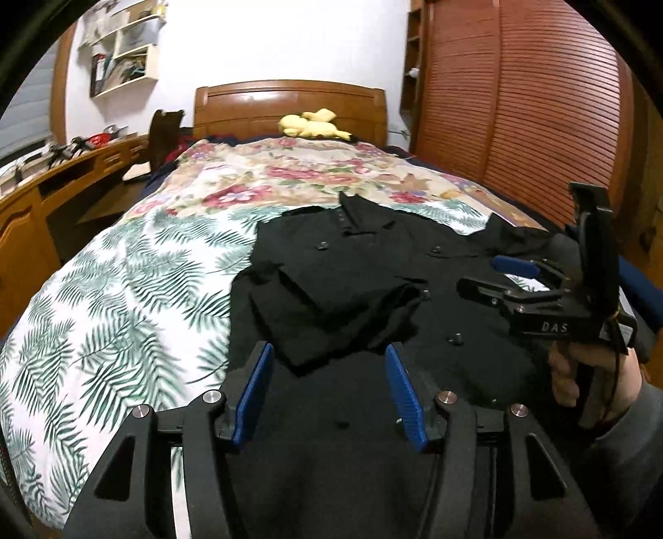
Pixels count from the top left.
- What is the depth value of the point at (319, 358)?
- about 23.6cm
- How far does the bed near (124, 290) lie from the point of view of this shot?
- about 29.4cm
